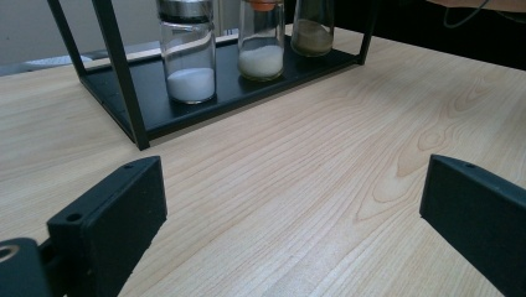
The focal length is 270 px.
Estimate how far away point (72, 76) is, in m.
0.40
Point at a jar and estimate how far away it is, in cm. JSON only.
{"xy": [185, 15], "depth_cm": 26.0}
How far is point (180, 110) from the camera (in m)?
0.31
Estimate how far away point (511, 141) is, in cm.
29.9
